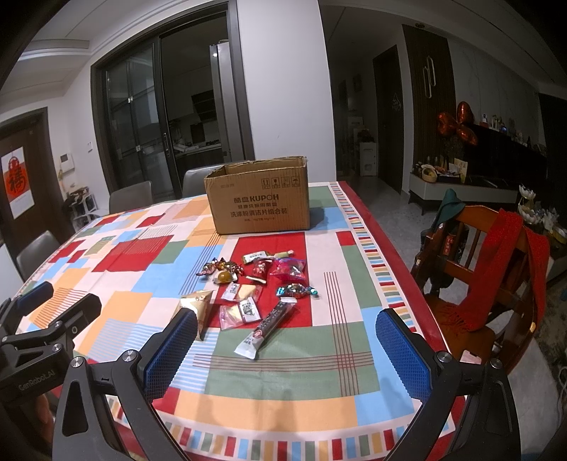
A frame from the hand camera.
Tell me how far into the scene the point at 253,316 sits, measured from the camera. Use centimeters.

29.8 centimeters

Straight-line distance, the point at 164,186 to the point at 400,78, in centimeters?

296.2 centimeters

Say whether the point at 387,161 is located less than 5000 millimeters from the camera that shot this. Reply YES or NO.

YES

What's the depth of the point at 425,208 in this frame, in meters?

2.091 meters

